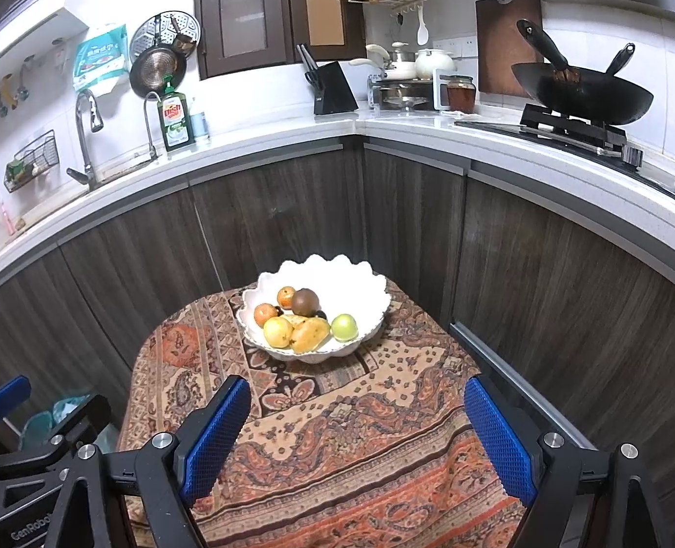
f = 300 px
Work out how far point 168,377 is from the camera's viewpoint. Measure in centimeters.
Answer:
48.9 cm
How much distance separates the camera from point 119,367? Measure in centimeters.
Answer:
73.2 cm
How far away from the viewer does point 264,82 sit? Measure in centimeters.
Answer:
102.5 cm
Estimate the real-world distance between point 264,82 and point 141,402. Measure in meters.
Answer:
1.169 m
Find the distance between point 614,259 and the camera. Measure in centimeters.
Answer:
24.7 cm
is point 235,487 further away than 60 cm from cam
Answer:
No
